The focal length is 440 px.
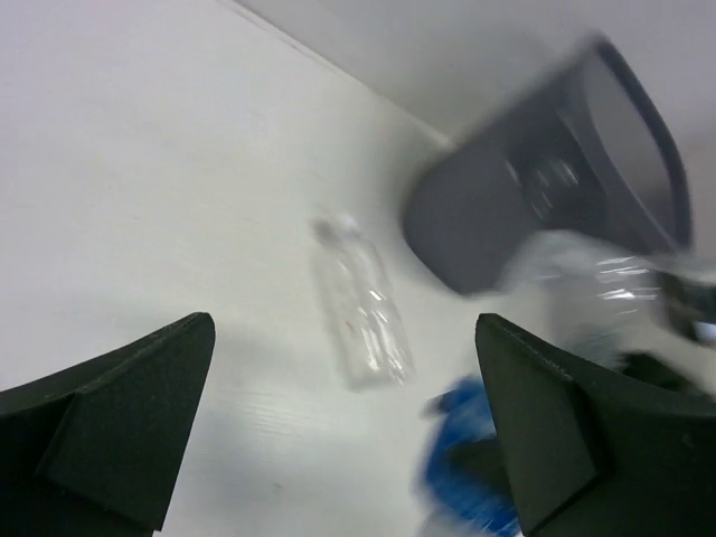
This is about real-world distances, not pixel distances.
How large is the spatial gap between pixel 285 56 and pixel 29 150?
1.160 ft

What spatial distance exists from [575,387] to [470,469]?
0.167 meters

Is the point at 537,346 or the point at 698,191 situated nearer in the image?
the point at 537,346

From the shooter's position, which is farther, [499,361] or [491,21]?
[491,21]

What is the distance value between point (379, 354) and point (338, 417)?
0.085m

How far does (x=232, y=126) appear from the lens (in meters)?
0.517

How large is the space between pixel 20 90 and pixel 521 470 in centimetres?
49.3

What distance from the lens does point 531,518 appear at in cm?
10.4

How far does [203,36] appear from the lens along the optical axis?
0.529 metres

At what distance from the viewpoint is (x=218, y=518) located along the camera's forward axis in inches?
15.17

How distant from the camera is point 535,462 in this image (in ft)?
0.333

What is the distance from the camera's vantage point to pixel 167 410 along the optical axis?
0.116 meters

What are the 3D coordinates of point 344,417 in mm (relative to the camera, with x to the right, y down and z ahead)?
(-19, 162, 494)

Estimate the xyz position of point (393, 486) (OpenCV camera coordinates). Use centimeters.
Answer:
(3.8, 24.7, 50.8)

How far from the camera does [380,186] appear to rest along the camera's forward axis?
0.652m

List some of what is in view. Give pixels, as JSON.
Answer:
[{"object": "dark mesh bin", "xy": [537, 190]}, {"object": "clear bottle", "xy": [360, 305]}]

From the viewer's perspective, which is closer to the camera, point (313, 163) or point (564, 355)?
point (564, 355)

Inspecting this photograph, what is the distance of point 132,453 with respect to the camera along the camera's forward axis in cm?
9.8
